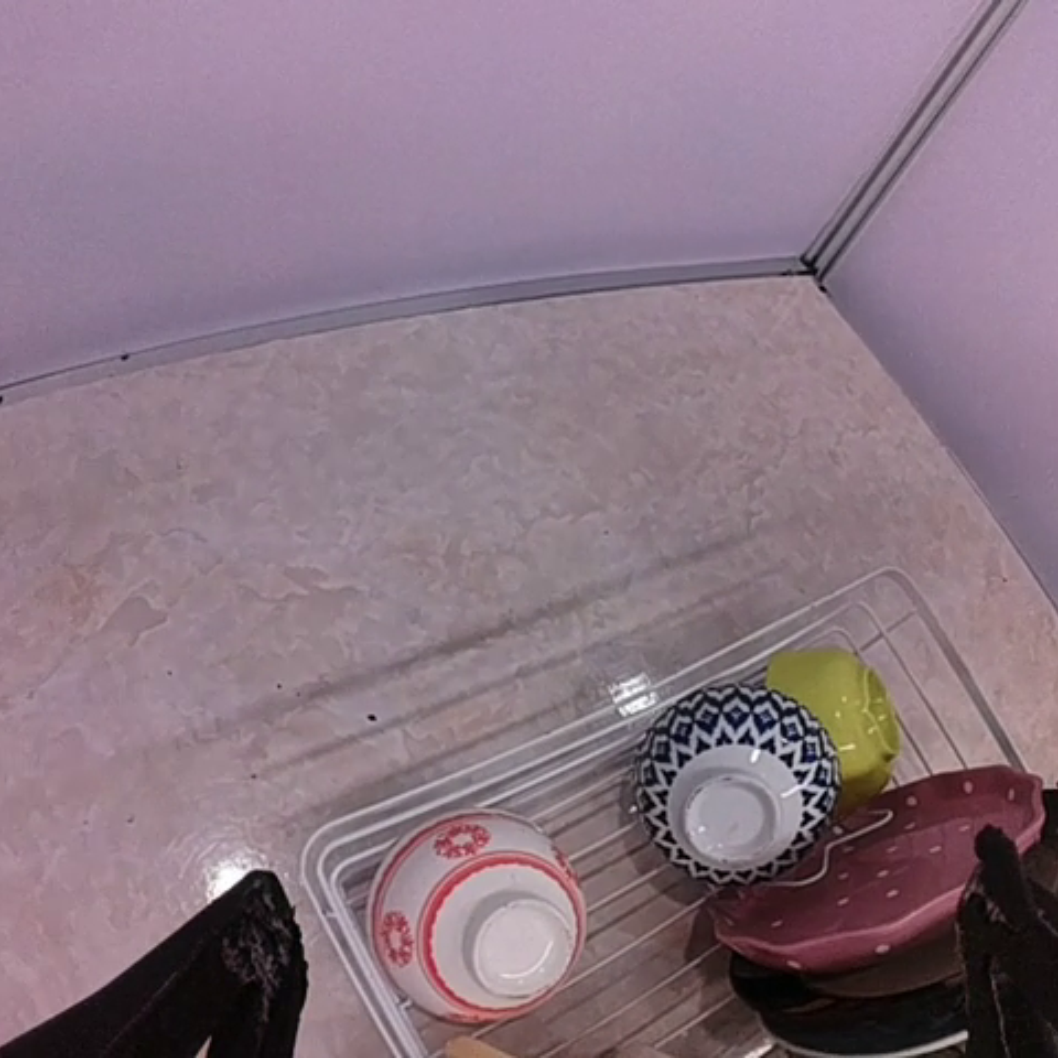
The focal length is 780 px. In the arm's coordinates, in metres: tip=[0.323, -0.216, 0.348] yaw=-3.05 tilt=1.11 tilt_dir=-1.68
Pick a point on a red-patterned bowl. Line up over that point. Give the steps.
Red-patterned bowl: pixel (477, 926)
Spot straight below the gripper: (392, 977)
Gap right in the image ≈ 0.031 m
Gap up in the image ≈ 0.024 m
Image right, in the arm's axes = (cos(yaw), sin(yaw)) = (cos(-3.05), sin(-3.05)) = (-0.996, -0.091)
Image up, in the arm's axes = (-sin(yaw), cos(yaw)) = (0.091, -0.996)
Move = gap right × image right + gap up × image up = 0.031 × (-0.996, -0.091) + 0.024 × (0.091, -0.996) = (-0.029, -0.027) m
Target = tip + move = (0.323, -0.216) + (-0.029, -0.027) = (0.294, -0.243) m
Length of the move = √((-0.029)² + (-0.027)²) = 0.040 m
Lined up before the move (within 0.02 m)? 0.040 ≥ 0.02, so no
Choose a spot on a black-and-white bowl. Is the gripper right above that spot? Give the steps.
Black-and-white bowl: pixel (737, 761)
Spot straight below the gripper: (392, 977)
Gap right in the image ≈ 0.150 m
Gap up in the image ≈ 0.108 m
Image right, in the arm's axes = (cos(yaw), sin(yaw)) = (cos(-3.05), sin(-3.05)) = (-0.996, -0.091)
Image up, in the arm's axes = (-sin(yaw), cos(yaw)) = (0.091, -0.996)
Move = gap right × image right + gap up × image up = 0.150 × (-0.996, -0.091) + 0.108 × (0.091, -0.996) = (-0.140, -0.121) m
Target = tip + move = (0.323, -0.216) + (-0.140, -0.121) = (0.183, -0.337) m
Length of the move = √((-0.140)² + (-0.121)²) = 0.185 m
Lined up (within 0.02 m)? 0.185 ≥ 0.02, so no
